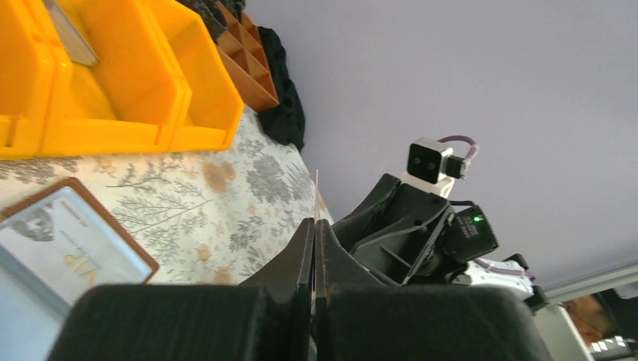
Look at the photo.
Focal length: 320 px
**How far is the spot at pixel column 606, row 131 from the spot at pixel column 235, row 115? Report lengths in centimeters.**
75.6 centimeters

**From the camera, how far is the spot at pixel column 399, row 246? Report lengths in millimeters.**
305 millimeters

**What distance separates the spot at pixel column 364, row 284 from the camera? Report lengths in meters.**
0.074 meters

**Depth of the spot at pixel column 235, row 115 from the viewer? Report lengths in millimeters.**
430 millimeters

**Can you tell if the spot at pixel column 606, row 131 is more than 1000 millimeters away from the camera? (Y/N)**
N

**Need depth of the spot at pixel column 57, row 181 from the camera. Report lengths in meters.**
0.249 meters

